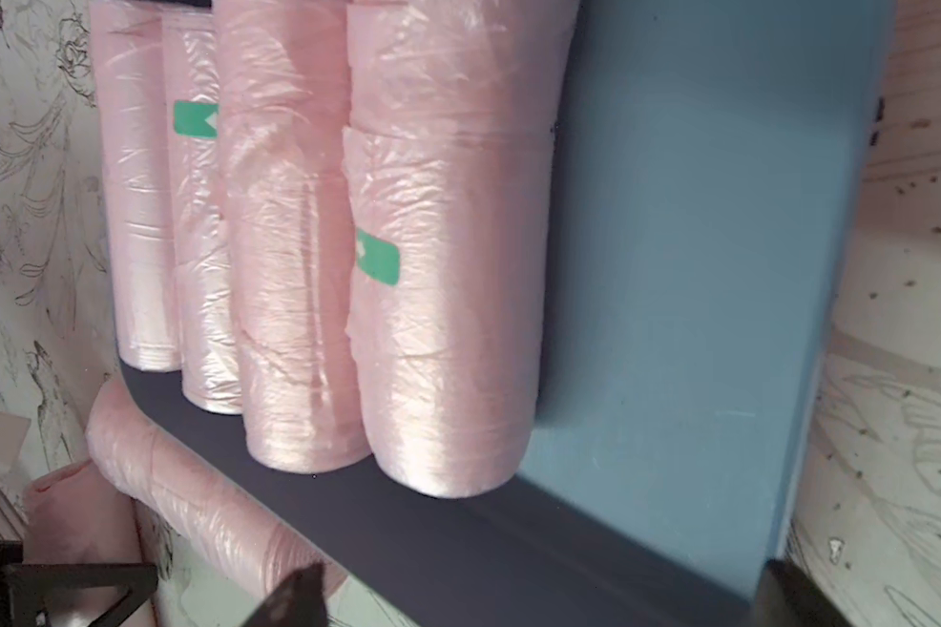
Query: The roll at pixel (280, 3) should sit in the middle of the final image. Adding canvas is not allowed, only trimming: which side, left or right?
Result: Right
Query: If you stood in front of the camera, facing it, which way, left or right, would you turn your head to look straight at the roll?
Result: Right
